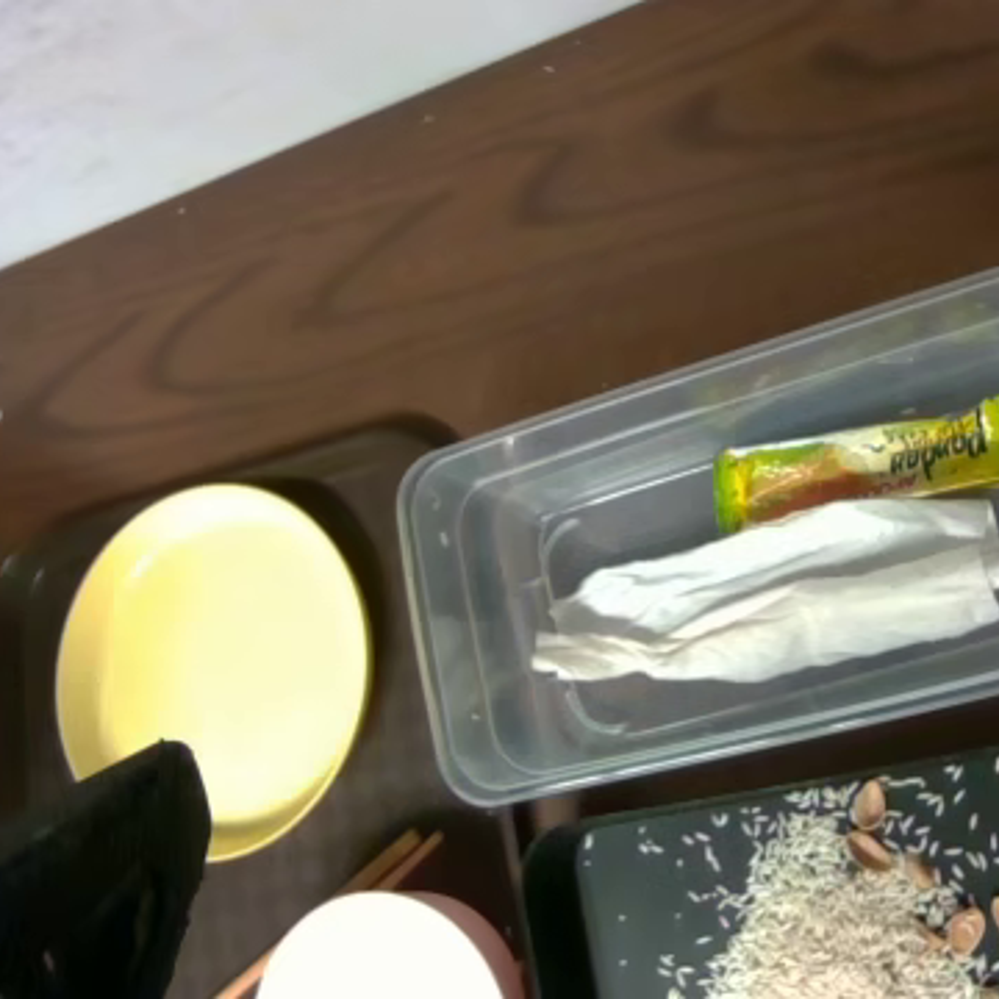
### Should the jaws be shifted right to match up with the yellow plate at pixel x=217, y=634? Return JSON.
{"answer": false}

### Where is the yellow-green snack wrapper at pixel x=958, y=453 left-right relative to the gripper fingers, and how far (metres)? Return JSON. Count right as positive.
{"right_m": 0.127}

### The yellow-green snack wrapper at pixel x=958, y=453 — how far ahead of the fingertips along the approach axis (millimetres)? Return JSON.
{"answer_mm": 267}

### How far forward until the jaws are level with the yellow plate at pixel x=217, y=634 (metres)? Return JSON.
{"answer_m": 0.326}

